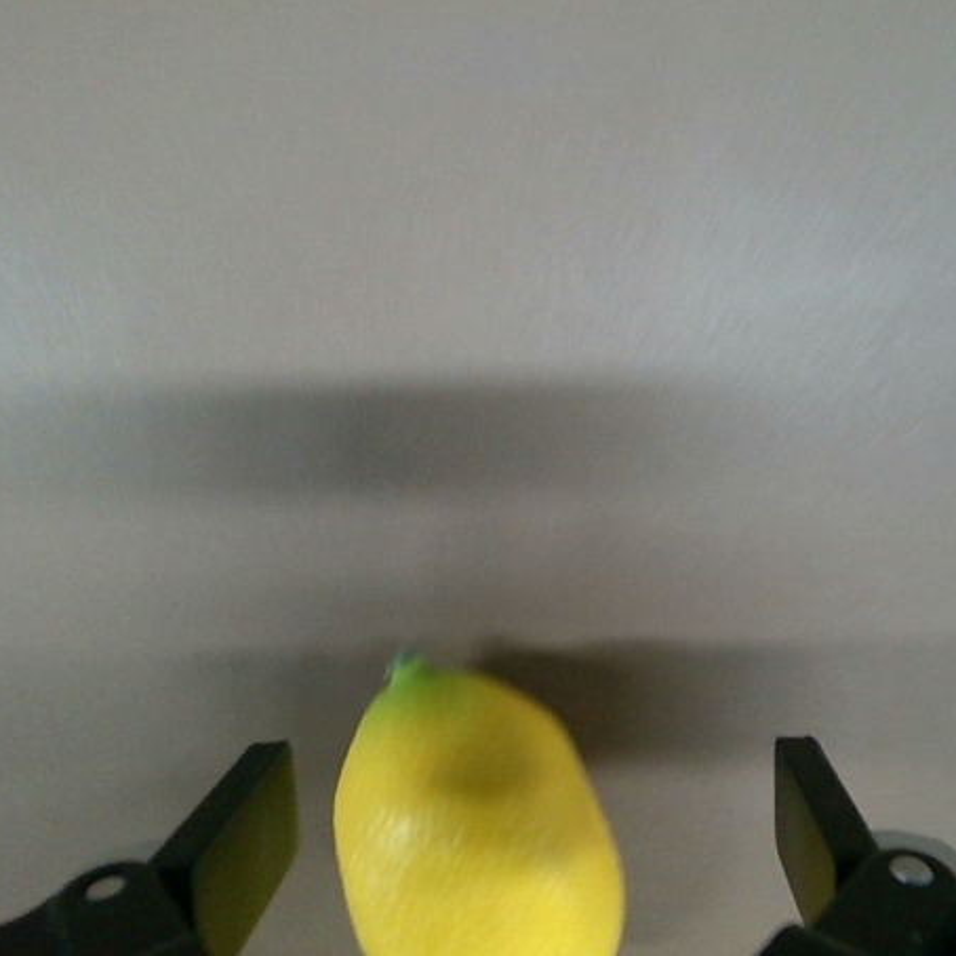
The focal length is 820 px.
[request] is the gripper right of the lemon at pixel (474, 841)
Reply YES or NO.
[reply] YES.
